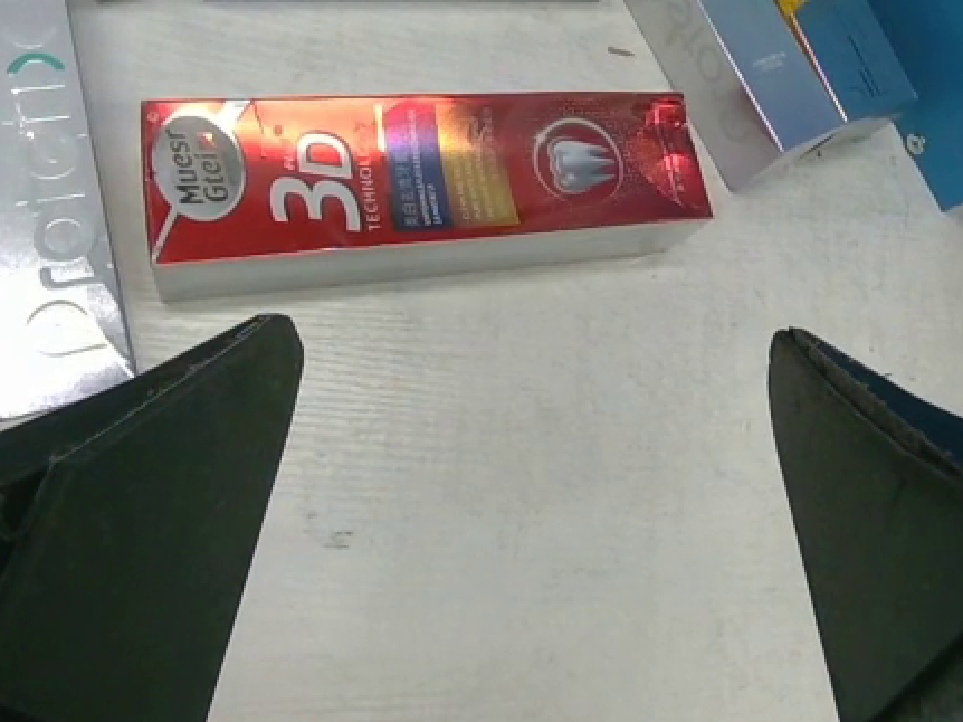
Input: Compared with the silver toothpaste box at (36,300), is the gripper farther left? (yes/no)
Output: no
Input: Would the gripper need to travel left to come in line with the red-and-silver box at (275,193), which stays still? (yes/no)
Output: yes
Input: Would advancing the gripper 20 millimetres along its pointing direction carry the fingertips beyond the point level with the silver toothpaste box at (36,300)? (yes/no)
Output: no
